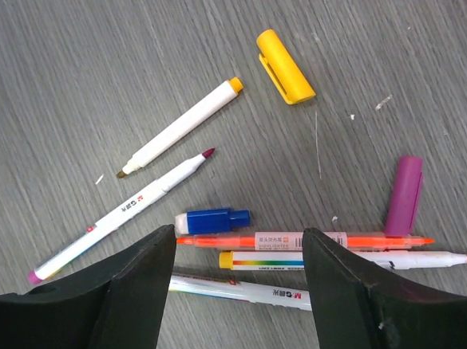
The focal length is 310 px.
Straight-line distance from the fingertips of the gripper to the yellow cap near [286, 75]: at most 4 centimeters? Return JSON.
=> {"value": false}
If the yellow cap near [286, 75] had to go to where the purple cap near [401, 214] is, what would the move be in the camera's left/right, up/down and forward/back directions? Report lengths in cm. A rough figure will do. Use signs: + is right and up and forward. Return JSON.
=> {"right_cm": 6, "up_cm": -7, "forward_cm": 0}
